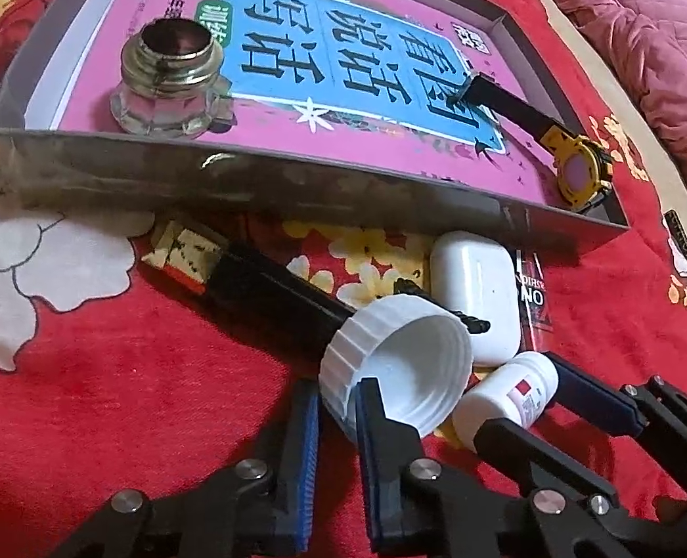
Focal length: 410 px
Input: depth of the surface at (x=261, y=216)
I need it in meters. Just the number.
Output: 0.147
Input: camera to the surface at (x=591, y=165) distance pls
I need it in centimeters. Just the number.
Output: 19.7
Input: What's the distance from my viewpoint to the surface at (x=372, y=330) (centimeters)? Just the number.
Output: 11.1
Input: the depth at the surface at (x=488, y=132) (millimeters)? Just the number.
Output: 221
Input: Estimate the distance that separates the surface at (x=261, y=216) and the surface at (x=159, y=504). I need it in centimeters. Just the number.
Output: 10.6
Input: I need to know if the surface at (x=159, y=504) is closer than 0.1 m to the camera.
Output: Yes.
